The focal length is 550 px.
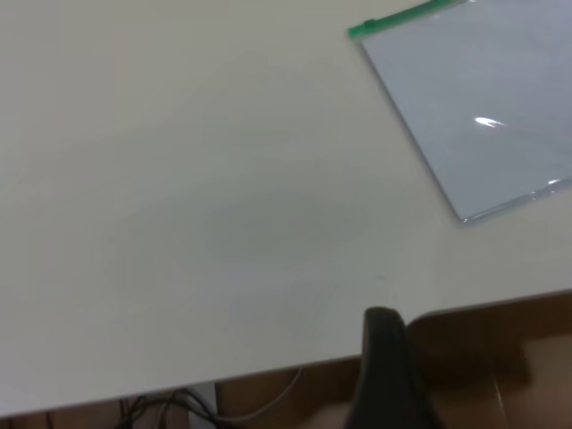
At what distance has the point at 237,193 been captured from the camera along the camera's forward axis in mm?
514

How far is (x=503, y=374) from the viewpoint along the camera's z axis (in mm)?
1206

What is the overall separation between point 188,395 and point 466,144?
96.9 cm

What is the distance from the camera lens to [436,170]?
51.1cm

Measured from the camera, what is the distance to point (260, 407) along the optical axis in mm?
1236

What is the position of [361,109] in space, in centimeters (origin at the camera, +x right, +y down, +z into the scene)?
(6.8, -11.0, 54.1)

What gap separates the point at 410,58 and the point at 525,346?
89.2 cm

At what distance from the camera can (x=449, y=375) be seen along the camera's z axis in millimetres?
1209

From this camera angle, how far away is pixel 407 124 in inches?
20.85

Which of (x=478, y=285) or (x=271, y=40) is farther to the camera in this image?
(x=271, y=40)

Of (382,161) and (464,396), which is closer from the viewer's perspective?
(382,161)

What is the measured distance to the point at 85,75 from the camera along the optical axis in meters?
0.568

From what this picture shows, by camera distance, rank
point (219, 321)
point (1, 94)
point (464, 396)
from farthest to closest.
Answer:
point (464, 396) > point (1, 94) > point (219, 321)

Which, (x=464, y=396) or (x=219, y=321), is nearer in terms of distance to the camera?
(x=219, y=321)

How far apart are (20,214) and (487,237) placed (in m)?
0.427

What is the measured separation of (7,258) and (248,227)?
8.58 inches

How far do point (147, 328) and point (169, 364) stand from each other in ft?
0.120

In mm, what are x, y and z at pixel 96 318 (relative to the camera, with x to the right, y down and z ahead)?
(-168, 84, 476)

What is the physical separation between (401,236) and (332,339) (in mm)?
111

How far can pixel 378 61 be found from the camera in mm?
557

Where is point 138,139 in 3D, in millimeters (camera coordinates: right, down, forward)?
(-150, -80, 538)

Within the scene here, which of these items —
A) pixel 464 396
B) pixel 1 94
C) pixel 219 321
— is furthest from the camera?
pixel 464 396

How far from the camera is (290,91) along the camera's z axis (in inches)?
21.69
